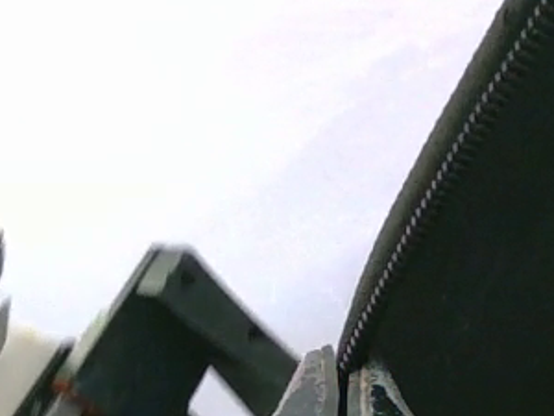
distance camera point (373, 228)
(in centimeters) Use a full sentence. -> From where the picture was taken, point (373, 228) is about 74.6 cm away.
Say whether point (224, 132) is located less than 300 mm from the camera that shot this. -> no
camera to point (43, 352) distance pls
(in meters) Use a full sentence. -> The depth of point (43, 352) is 0.264 m.
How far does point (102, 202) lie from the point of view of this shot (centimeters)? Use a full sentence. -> The estimated depth of point (102, 202) from the camera is 76.4 cm.
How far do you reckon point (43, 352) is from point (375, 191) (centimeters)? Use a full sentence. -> The estimated distance from point (375, 191) to point (43, 352) is 50.0 cm.
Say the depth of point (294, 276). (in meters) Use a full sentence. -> Point (294, 276) is at a depth of 0.772 m.
